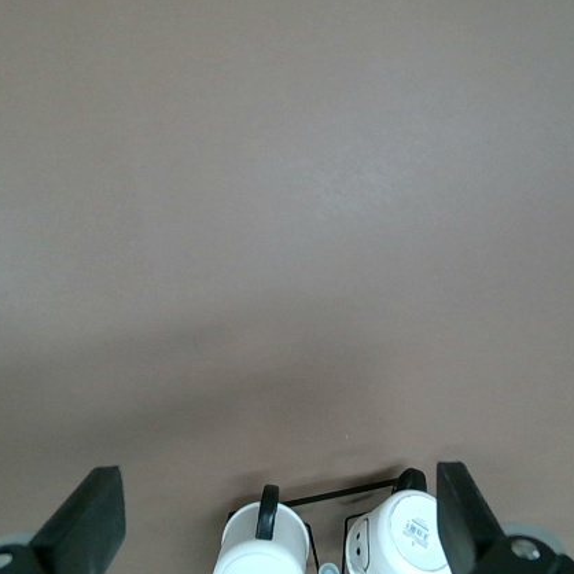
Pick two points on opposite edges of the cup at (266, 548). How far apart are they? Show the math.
Actual size ≈ 8.7 cm
Endpoints: (221, 543), (307, 553)
Size in the image = √((307 - 221)² + (553 - 543)²) = 87 px
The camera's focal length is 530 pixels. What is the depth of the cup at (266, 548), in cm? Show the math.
Depth = focal length × actual size / size in the image = 530 × 8.7 / 87 = 53.0 cm
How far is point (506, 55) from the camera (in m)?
0.58
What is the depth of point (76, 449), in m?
0.62
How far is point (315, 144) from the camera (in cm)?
58.7
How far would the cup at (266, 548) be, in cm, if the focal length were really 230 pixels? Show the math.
Depth = focal length × actual size / size in the image = 230 × 8.7 / 87 = 23.0 cm
